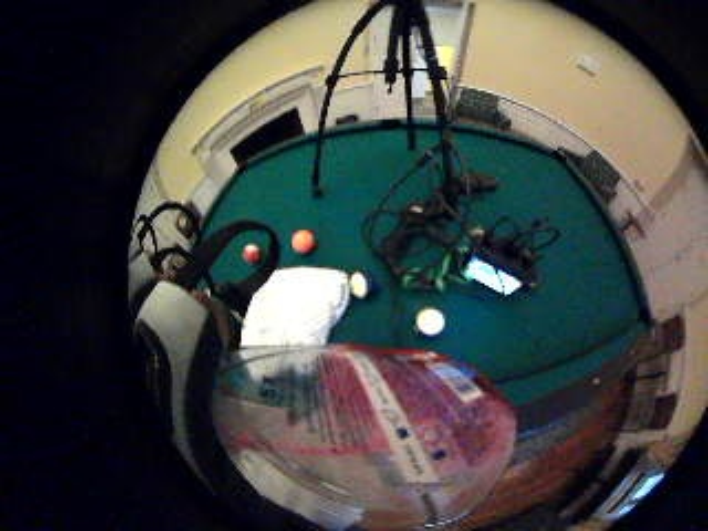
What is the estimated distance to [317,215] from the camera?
451 millimetres

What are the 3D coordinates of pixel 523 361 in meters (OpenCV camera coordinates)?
(0.226, 0.197, 0.302)

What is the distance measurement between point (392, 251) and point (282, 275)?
0.269m

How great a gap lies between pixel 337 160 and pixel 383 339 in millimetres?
631

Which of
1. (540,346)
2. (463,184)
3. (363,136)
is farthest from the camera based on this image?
(363,136)

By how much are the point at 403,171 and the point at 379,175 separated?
7.8 cm

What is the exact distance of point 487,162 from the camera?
22.09 inches

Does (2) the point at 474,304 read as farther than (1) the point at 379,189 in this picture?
No

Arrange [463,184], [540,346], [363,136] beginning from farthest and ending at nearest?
1. [363,136]
2. [463,184]
3. [540,346]

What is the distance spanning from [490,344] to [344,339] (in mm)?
293

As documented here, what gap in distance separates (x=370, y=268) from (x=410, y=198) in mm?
226

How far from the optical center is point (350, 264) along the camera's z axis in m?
0.395

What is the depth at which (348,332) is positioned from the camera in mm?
334

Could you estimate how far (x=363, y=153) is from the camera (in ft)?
1.874

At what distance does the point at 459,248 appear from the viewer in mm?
392

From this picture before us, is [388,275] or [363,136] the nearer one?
[388,275]

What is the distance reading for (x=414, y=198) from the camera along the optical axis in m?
0.473

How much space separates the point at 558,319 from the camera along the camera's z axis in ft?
1.088

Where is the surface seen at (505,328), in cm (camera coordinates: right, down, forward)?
(18.8, 12.6, 33.4)

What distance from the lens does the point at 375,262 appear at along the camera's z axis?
1.304 ft

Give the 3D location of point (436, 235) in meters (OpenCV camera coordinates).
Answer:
(0.049, -0.072, 0.402)

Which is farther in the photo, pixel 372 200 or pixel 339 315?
pixel 372 200

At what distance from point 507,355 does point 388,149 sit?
2.416ft
